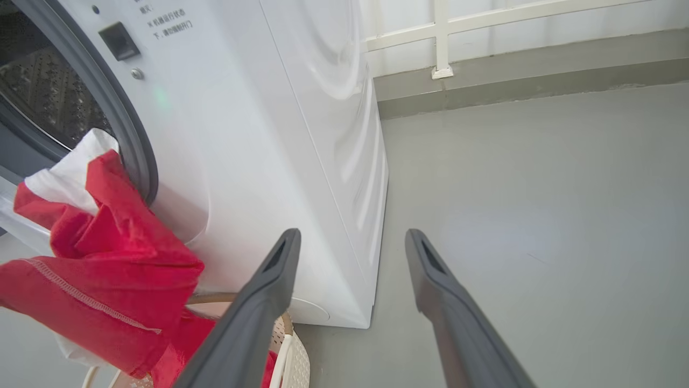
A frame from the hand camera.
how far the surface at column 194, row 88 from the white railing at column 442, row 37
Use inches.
38.1
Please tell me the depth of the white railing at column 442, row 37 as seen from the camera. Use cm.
90.0
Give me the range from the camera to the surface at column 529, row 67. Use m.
0.888
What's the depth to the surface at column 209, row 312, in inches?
15.6
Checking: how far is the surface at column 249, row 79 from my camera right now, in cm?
17.1
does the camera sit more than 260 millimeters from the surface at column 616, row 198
Yes
